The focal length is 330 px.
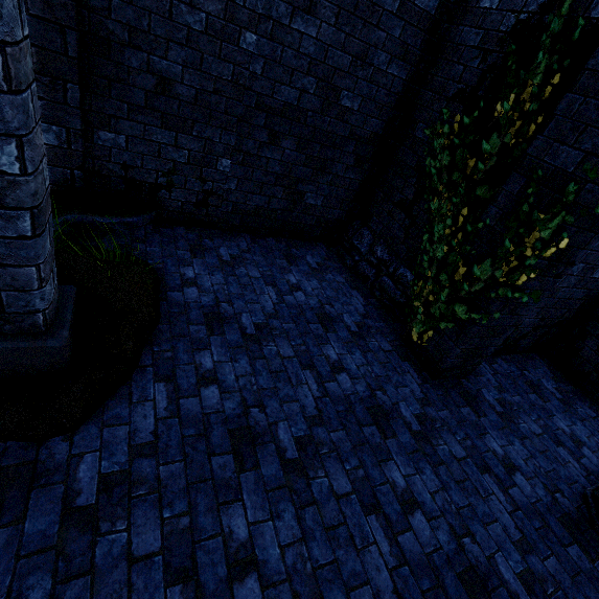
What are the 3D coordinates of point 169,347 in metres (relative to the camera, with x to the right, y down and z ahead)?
(-1.30, 0.48, 3.38)

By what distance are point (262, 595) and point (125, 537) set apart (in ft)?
3.08

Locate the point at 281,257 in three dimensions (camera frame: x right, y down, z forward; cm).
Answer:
(-29, -68, 551)

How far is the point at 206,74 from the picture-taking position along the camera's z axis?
13.5 feet

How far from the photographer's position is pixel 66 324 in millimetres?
2619

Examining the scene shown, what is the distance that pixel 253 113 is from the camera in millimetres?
4570

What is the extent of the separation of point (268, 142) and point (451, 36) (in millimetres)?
2853

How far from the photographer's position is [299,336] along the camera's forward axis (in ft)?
13.6

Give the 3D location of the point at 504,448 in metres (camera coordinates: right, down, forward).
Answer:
(2.34, 1.71, 3.77)

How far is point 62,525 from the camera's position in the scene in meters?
2.08

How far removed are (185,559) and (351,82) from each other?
5.58 meters

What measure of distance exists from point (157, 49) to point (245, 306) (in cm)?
308

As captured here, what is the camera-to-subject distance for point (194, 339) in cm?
357

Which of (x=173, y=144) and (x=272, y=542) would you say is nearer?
(x=272, y=542)

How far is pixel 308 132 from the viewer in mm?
4984

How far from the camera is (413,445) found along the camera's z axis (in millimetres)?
3392

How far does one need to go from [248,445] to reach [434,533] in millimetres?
1716

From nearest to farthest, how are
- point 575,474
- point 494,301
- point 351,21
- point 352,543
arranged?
point 352,543, point 494,301, point 575,474, point 351,21

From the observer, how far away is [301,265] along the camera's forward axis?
553 centimetres

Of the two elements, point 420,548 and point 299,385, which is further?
point 299,385

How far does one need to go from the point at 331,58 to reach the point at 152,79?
2.30 m

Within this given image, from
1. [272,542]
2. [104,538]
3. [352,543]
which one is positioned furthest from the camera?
[352,543]
